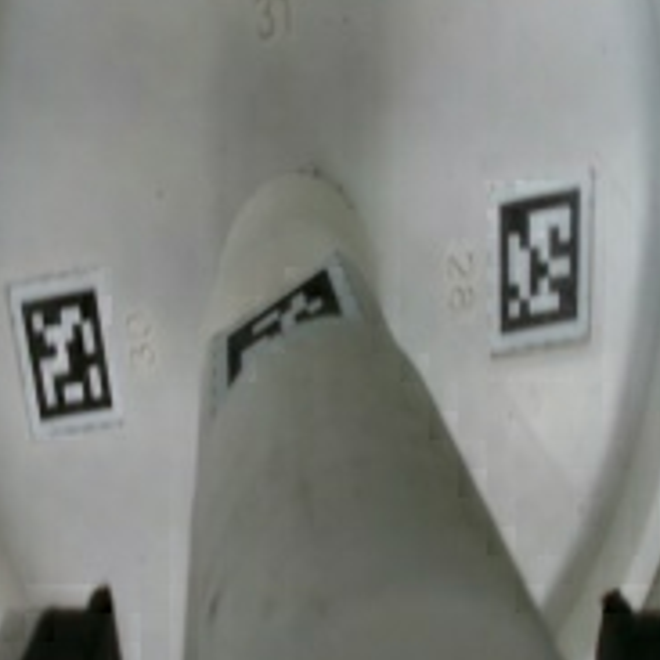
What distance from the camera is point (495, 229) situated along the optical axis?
14.6 centimetres

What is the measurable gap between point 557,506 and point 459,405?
33 mm

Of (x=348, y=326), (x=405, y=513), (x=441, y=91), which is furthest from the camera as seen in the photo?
(x=441, y=91)

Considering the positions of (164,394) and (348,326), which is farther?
(164,394)

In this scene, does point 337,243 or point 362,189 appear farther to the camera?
point 362,189

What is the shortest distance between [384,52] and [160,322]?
6.9cm

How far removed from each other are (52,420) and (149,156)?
0.05m

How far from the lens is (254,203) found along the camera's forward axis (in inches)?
5.44

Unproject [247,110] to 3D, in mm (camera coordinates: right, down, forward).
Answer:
(-20, -30, 139)

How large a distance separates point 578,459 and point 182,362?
0.356 feet

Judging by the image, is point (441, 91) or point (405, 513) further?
point (441, 91)

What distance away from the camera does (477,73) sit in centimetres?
13.8

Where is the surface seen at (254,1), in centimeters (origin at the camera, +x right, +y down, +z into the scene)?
(-1.8, -4.3, 13.5)

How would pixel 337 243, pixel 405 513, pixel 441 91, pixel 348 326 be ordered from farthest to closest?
pixel 441 91, pixel 337 243, pixel 348 326, pixel 405 513

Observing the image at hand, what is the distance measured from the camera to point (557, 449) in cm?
15.7

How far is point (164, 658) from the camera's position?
0.558 ft

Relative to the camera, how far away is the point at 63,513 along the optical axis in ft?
0.52

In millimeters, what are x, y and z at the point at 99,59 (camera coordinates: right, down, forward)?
(-55, -36, 136)

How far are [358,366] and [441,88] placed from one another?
0.256ft

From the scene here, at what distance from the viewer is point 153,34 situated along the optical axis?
135mm

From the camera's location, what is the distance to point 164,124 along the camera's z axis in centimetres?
13.9

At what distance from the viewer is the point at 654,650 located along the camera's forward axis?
0.07 m

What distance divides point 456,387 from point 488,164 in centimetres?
3.4
